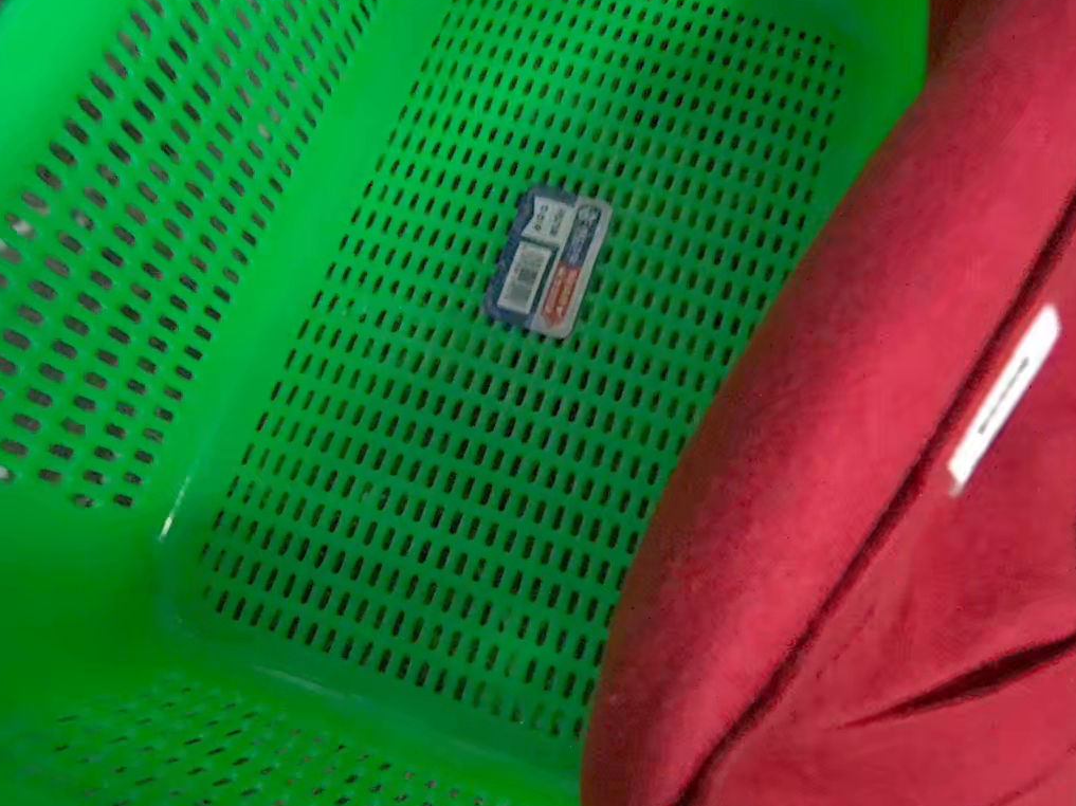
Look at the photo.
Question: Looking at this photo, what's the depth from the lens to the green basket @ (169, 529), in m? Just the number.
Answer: 0.237

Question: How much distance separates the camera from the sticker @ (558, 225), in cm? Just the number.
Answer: 26.3

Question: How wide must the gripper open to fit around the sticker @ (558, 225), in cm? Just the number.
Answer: 3.3

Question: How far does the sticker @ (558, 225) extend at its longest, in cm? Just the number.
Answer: 5.2

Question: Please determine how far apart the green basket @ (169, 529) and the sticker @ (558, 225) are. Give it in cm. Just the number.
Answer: 16.5

